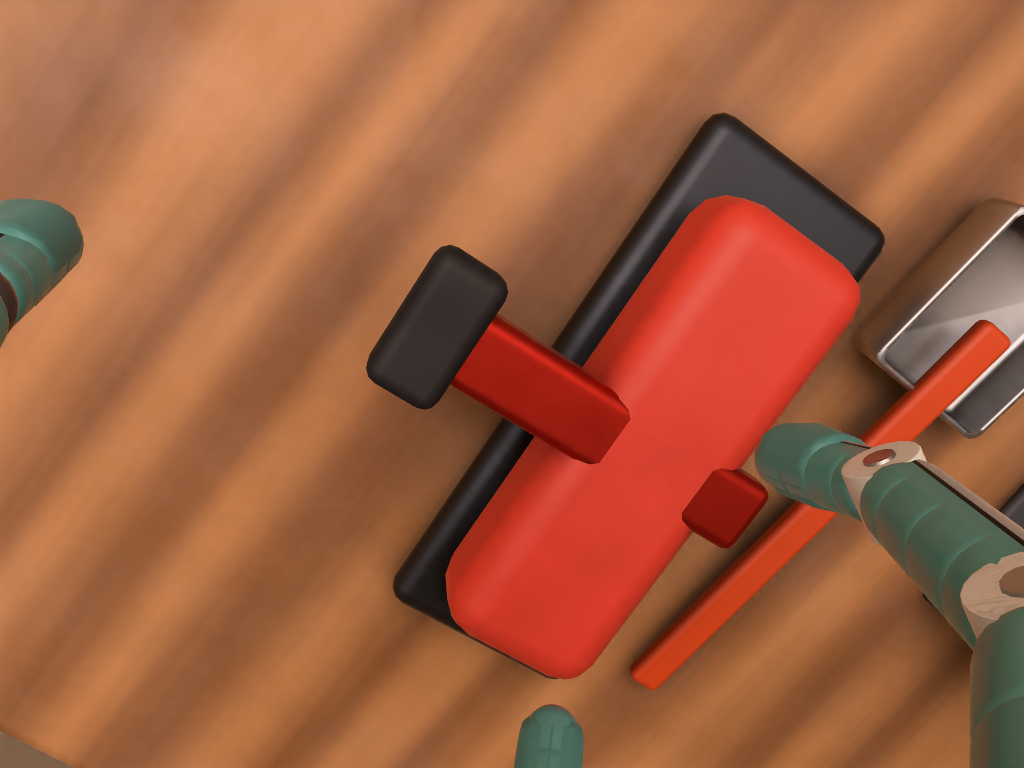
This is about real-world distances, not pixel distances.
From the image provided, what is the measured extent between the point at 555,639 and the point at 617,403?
0.078 meters

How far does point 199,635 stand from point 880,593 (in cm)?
27.3

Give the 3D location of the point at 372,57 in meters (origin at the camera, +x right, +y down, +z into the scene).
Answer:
(-0.045, -0.105, 0.274)

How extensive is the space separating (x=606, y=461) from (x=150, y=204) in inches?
6.70

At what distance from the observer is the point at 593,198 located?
29.5 cm

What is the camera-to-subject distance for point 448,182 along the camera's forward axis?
0.944 ft

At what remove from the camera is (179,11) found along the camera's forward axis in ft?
0.868

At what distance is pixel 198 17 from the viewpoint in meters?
0.266

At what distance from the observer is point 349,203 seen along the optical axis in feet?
0.939

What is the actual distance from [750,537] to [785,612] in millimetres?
39

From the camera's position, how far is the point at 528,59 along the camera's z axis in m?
0.280

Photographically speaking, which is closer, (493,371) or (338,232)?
(493,371)

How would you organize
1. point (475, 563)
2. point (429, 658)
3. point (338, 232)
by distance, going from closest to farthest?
point (475, 563) < point (338, 232) < point (429, 658)

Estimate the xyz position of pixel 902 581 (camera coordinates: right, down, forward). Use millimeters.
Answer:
(162, 82, 352)

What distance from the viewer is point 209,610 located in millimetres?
322

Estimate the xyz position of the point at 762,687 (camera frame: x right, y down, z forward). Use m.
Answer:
(0.106, 0.128, 0.359)

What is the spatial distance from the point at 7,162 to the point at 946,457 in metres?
0.354

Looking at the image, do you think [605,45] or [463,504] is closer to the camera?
[605,45]

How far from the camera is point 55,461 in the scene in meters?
0.300

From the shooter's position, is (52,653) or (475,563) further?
(52,653)

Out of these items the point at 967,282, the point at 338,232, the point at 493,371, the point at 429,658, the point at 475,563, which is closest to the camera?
the point at 493,371

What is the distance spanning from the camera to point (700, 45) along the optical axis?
284 millimetres
